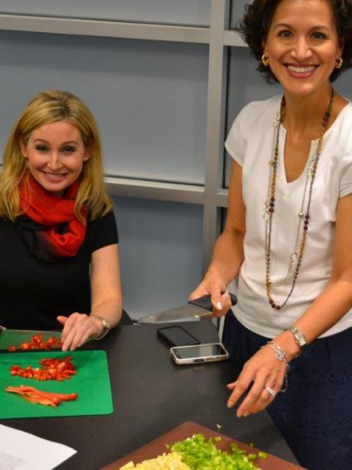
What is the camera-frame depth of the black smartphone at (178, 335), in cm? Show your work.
Edges: (157, 329), (200, 342)
Physical span across the view ≈ 12.1 cm
Apparent span = √((200 − 157)² + (342 − 329)²) = 45 px
Focal length ≈ 750 px
Depth = focal length × physical span / apparent span = 750 × 12.1 / 45 = 201.7 cm
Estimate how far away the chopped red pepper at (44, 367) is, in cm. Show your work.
Edges: (10, 373), (75, 366)
Physical span across the view ≈ 15.8 cm
Apparent span = √((75 − 10)² + (373 − 366)²) = 65 px
Depth = focal length × physical span / apparent span = 750 × 15.8 / 65 = 182.3 cm
